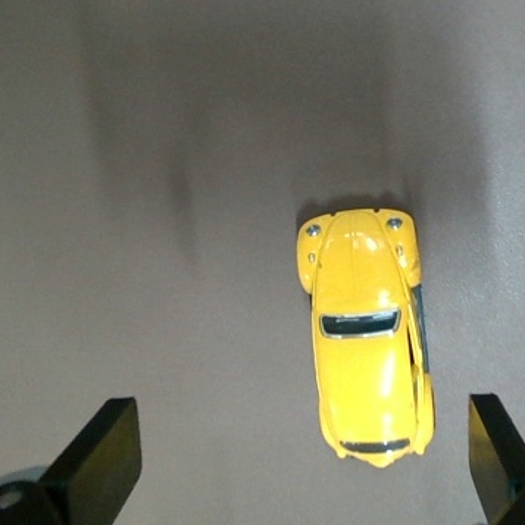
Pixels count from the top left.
<question>I'd like the distance from the camera to the yellow beetle car. (Unit: centimetres) A rough figure will do. Return JSON.</question>
<answer>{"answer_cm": 19}</answer>
<question>Planning a pinch grasp on the yellow beetle car: how wide is it, in centimetres? A rough figure will do. Return JSON.</question>
<answer>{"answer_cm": 4}</answer>
<question>What's the biggest dimension of the yellow beetle car, in centimetres? A rough figure will do. Return JSON.</question>
<answer>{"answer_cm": 9}</answer>
